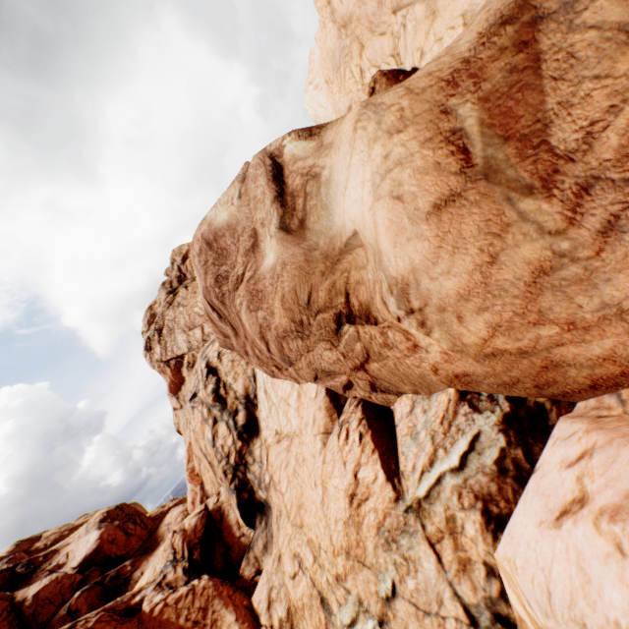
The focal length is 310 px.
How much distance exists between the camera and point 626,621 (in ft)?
10.8

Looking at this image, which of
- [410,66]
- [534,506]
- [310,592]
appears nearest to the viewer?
[534,506]

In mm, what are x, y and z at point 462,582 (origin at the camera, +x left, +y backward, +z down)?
(-2736, -5816, 4953)

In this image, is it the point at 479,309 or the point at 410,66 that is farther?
the point at 410,66

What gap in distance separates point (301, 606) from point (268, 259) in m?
10.1

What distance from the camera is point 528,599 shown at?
469 cm

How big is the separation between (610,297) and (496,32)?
4.87m

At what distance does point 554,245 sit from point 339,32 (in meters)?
13.8

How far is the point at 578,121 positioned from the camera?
4.69 metres

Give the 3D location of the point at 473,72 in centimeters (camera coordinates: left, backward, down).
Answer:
(-279, -552, -425)

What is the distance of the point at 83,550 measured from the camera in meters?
42.1

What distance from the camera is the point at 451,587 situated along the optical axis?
591cm

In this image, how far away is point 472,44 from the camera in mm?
5633

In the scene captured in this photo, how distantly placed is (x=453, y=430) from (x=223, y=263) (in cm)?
1010

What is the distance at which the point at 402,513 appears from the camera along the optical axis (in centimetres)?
682

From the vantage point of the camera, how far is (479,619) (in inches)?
219

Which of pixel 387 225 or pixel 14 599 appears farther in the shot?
pixel 14 599

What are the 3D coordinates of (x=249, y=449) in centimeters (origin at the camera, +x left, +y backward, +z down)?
(280, -1345, 578)

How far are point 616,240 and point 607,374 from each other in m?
2.51

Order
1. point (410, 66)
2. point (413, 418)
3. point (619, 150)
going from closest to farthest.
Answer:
point (619, 150), point (413, 418), point (410, 66)

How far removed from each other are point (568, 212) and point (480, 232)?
3.78 feet

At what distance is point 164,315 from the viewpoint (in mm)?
35219

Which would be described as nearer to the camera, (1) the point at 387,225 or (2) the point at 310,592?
(1) the point at 387,225
